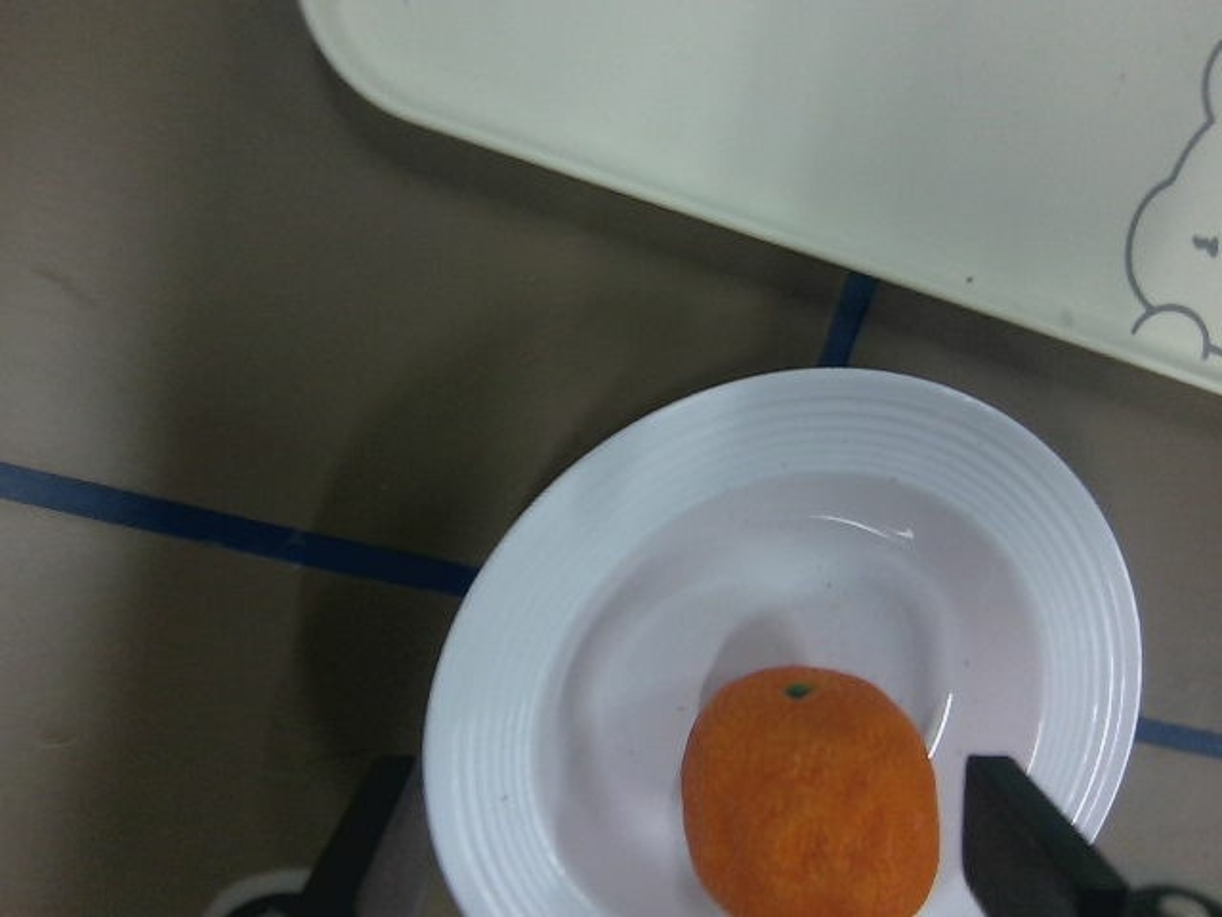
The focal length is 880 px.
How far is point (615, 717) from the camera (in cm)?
28.2
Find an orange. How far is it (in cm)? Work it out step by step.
Location: (808, 772)
Edge pixels: (682, 791), (934, 791)
Size in the image = 934 - 682 = 252 px
Real size: about 7.3 cm
Distance = focal length * real size / size in the image = 880 * 7.3 / 252 = 25.5 cm
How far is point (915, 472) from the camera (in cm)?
27.6
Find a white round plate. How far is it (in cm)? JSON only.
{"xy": [867, 524], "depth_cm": 29.1}
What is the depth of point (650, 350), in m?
0.278
